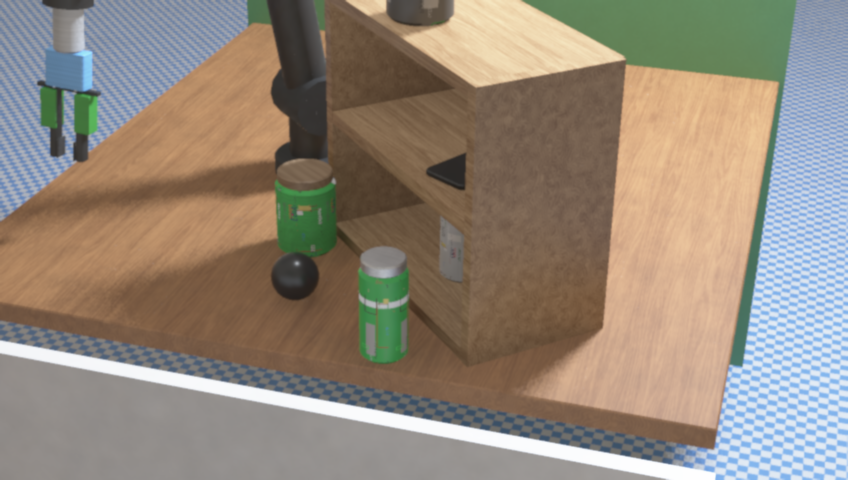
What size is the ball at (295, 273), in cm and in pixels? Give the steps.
True size ≈ 6.3 cm
Edge pixels: (295, 252), (295, 300)
Size in pixels = 300 - 252 = 48 px
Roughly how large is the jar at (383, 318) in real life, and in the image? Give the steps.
True size ≈ 14.3 cm
Edge pixels: (383, 247), (383, 363)
Size in pixels = 363 - 247 = 116 px
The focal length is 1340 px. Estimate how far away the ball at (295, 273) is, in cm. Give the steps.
Depth = focal length · true size / size in pixels = 1340 · 6.3 / 48 = 175.9 cm
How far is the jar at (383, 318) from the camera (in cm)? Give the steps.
Depth = focal length · true size / size in pixels = 1340 · 14.3 / 116 = 165.2 cm
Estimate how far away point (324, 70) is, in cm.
203.3
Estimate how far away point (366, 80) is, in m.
1.86
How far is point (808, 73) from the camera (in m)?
4.32
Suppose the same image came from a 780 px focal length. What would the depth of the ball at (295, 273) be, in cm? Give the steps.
Depth = focal length · true size / size in pixels = 780 · 6.3 / 48 = 102.4 cm
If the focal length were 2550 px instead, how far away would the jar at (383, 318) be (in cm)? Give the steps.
Depth = focal length · true size / size in pixels = 2550 · 14.3 / 116 = 314.4 cm
